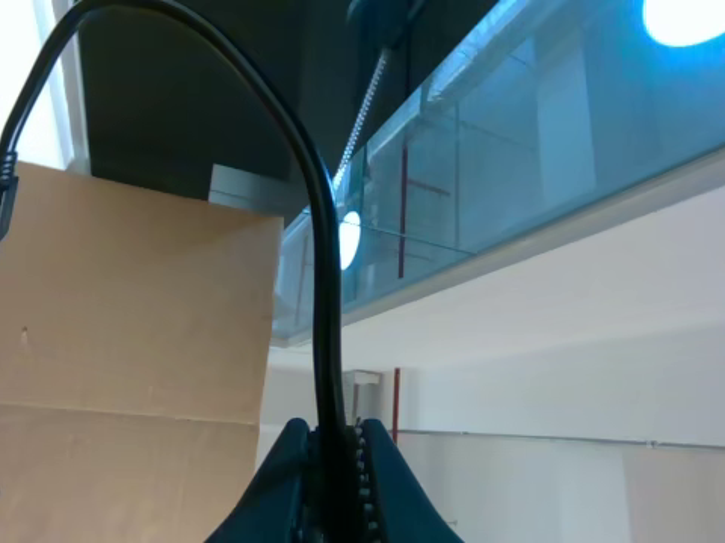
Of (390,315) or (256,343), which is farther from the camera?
(390,315)

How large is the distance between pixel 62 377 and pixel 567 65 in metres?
1.122

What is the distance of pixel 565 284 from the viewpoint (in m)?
1.248

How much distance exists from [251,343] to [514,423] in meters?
1.735

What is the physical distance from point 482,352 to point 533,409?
1.064 feet

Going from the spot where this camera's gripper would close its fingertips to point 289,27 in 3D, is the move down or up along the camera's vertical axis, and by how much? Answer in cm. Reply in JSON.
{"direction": "up", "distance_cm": 39.0}

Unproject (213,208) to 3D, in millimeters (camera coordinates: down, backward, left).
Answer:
(-126, -968, 298)

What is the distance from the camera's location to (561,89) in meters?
1.032

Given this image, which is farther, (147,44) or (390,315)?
(390,315)

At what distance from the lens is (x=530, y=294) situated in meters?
1.355

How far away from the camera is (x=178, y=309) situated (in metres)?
0.888

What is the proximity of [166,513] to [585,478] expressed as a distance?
68.44 inches

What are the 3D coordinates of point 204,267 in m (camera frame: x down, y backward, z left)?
(-0.008, -0.926, 0.303)

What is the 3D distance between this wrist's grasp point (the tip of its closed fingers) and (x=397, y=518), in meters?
0.038

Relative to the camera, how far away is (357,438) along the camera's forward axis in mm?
88

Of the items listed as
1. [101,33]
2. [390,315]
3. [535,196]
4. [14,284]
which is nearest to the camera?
[101,33]

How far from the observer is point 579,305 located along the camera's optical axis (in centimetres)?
141.7

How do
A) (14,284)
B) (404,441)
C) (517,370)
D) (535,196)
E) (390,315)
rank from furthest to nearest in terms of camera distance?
(404,441)
(517,370)
(390,315)
(535,196)
(14,284)

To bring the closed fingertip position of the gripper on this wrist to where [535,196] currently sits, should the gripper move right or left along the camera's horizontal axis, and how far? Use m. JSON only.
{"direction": "right", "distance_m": 0.373}

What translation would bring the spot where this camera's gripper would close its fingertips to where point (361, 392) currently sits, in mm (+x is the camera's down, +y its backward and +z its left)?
(843, -3456, 3)

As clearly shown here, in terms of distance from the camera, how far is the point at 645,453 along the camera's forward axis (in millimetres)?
1713

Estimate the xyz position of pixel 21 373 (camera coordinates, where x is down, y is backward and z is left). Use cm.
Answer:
(16.5, -76.0, 55.2)

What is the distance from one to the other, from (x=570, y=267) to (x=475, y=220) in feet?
0.858

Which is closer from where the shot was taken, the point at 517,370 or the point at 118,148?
the point at 118,148

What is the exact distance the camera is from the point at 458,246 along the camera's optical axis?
4.359ft

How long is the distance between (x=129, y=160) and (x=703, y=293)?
1.321 m

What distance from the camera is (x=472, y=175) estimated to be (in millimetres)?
1318
